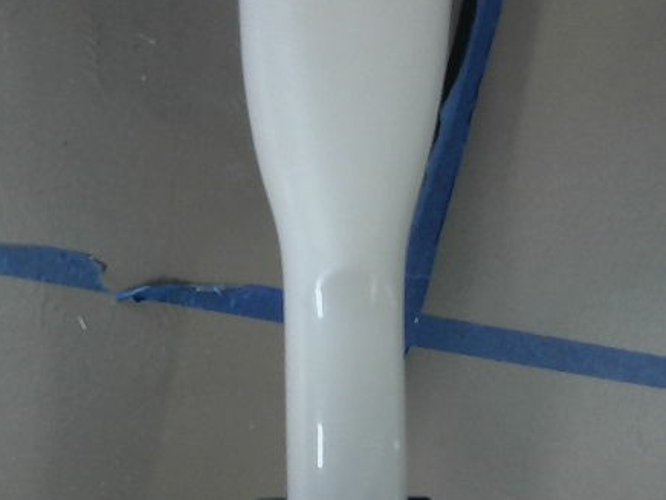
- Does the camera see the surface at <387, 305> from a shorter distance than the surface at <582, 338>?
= yes
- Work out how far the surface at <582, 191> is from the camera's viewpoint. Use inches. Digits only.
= 7.8
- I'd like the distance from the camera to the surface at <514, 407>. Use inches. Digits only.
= 8.3
